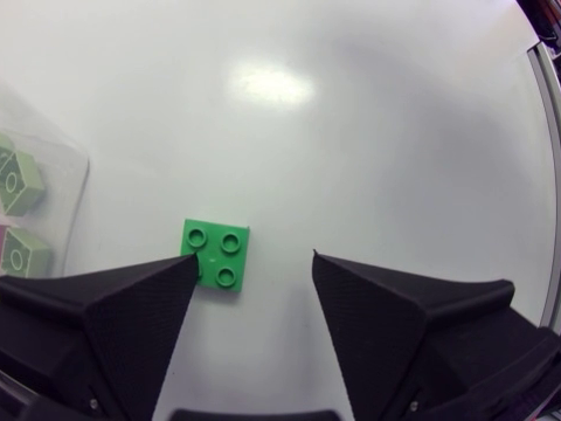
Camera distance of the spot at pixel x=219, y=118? Maybe 14.5 centimeters.
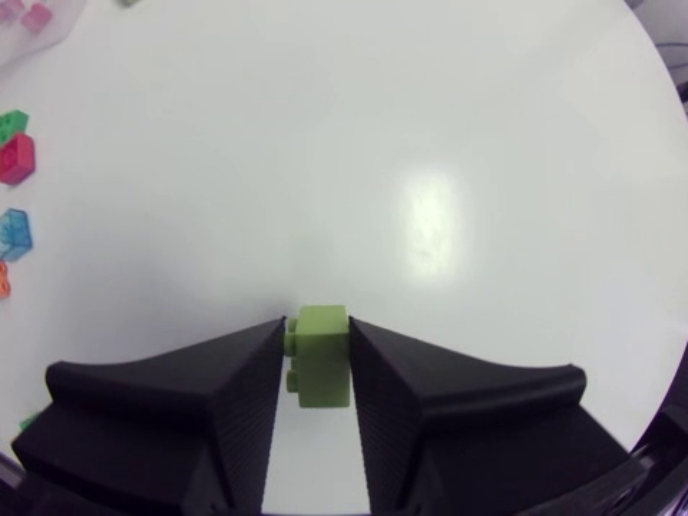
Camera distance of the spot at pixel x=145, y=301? Maybe 17.7 centimeters.
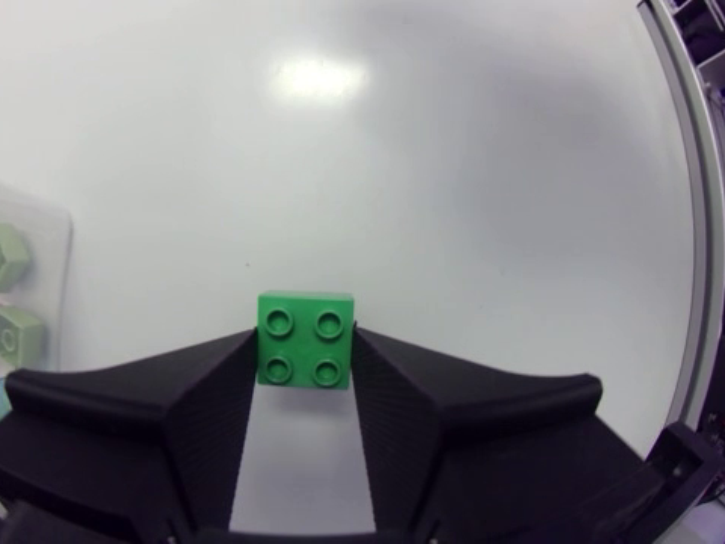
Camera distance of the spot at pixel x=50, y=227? Maybe 13.7 centimeters.
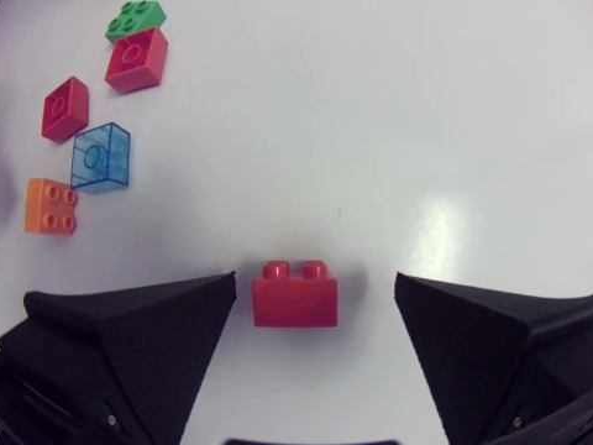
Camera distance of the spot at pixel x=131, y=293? Maybe 6.4 centimeters.
